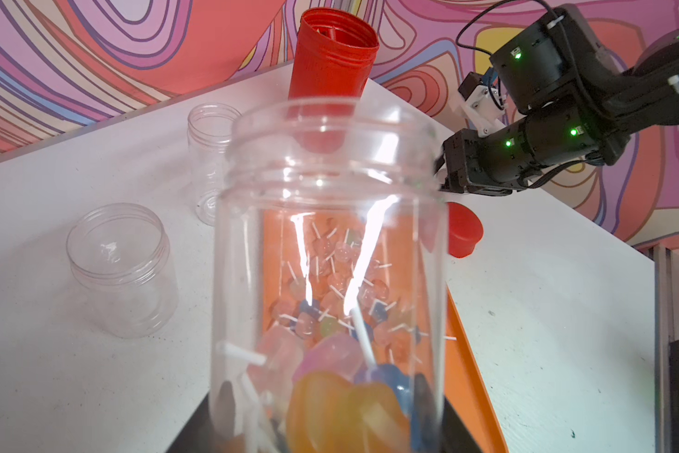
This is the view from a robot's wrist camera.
**Question:** If the hand sits mid-frame, which side of it, left or right, has more room to spare because of the red lid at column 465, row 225?
**Answer:** left

**Question:** To set a sponge in the same half of the image as the red lid, should the robot put it in the right or left half?
**Answer:** right

